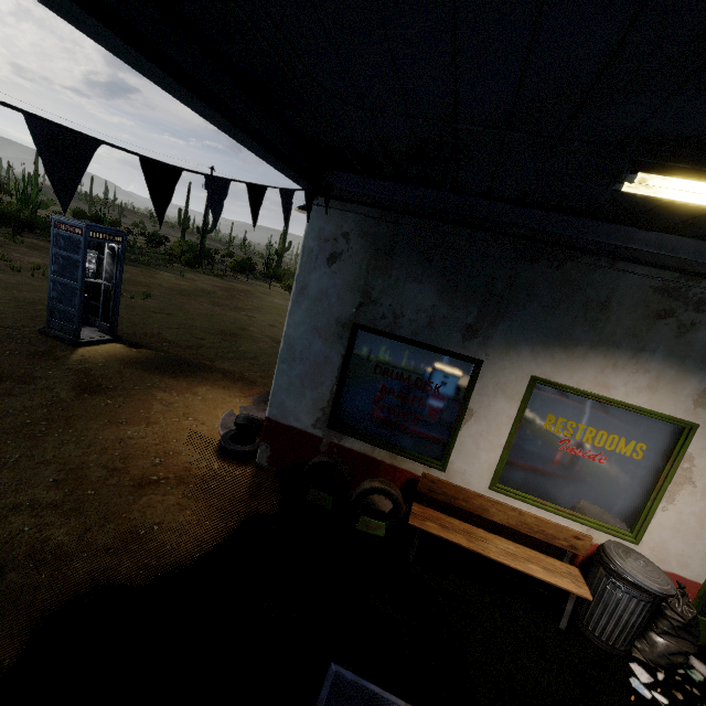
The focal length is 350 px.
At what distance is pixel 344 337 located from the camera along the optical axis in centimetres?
483

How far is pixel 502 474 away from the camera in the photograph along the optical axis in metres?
4.55

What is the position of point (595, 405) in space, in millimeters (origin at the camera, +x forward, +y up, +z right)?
(4137, -614, 2838)

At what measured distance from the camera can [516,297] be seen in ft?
13.6

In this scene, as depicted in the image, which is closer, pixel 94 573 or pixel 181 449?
pixel 94 573

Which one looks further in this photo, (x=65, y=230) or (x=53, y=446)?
(x=65, y=230)

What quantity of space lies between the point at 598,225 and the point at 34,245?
27.0m

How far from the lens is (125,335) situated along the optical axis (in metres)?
9.55

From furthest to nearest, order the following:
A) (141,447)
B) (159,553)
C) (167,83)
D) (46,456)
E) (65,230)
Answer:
(65,230), (141,447), (46,456), (159,553), (167,83)

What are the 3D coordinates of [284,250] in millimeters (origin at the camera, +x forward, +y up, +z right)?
(42906, 12403, -8380)

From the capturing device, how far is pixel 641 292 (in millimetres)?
3807

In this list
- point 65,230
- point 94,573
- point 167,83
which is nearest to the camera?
point 167,83

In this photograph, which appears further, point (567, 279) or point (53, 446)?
point (53, 446)

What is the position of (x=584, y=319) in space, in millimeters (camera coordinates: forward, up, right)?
(3996, 381, 2616)

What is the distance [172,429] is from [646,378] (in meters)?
6.56

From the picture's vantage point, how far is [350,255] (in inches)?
183

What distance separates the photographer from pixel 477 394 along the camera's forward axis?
4445mm

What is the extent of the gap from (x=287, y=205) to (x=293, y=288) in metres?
1.56

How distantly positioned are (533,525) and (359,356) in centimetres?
301

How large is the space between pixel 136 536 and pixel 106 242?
276 inches

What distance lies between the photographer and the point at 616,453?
4.15 m

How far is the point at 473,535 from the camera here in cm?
434

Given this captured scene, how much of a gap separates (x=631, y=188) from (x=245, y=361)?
932 centimetres
